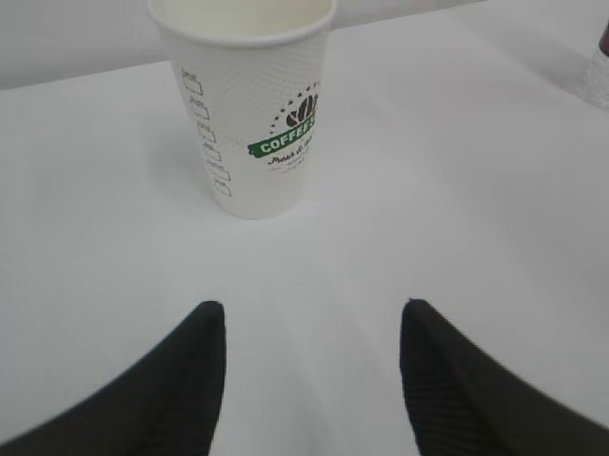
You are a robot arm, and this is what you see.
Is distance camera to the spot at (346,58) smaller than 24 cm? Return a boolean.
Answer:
false
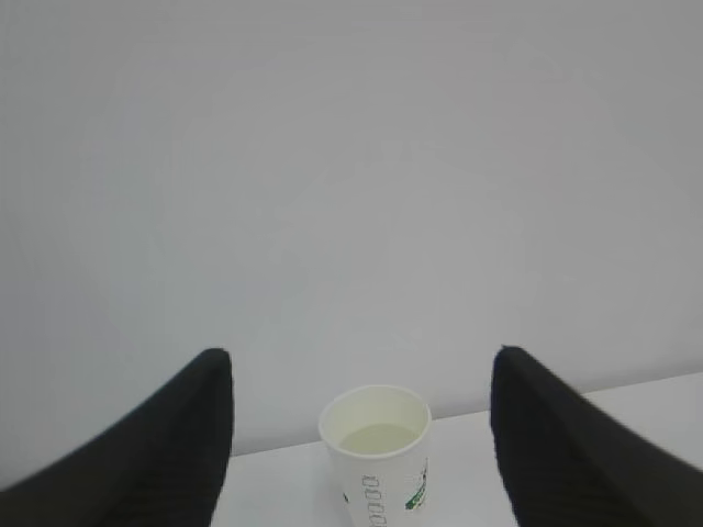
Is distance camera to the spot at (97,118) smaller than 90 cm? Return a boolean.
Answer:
true
